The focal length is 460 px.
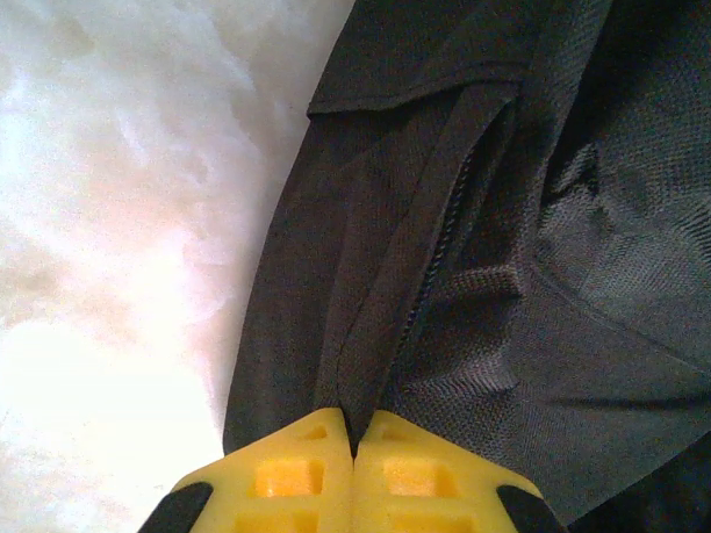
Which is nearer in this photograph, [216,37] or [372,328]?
[372,328]

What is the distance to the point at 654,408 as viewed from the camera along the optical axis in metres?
0.19

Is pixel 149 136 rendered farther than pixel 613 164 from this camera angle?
Yes

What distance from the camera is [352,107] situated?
0.15 m

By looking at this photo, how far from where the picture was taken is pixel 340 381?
0.09 metres

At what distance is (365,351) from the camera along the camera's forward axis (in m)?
0.09

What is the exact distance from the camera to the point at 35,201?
0.15 meters

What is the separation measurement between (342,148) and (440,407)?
3.57 inches

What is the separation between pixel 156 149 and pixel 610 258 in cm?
15.9

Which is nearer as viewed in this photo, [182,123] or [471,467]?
[471,467]

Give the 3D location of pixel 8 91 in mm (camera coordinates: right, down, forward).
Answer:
(-109, -55, 141)

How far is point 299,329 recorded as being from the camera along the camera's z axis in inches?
5.94

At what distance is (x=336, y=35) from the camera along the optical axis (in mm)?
184

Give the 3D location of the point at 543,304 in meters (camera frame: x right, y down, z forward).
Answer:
(0.061, 0.012, 0.148)

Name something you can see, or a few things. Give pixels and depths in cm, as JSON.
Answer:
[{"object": "zipper", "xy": [445, 235], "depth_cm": 9.0}]

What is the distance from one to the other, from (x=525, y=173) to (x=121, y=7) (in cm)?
14.0

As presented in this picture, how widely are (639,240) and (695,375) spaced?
0.09 m

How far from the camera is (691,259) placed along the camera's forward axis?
15.2cm
